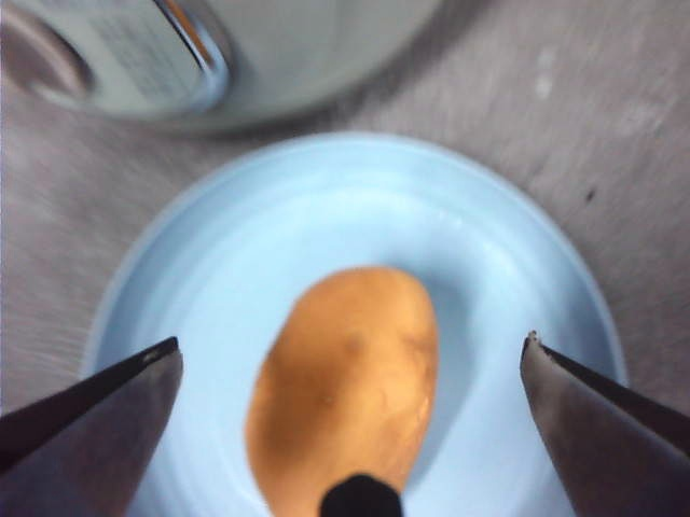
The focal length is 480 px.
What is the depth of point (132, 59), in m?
0.158
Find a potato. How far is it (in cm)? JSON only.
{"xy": [343, 397], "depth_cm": 14.5}
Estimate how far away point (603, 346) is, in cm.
17.5
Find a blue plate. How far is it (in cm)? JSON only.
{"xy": [305, 209], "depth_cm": 21.6}
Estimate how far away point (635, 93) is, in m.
0.220
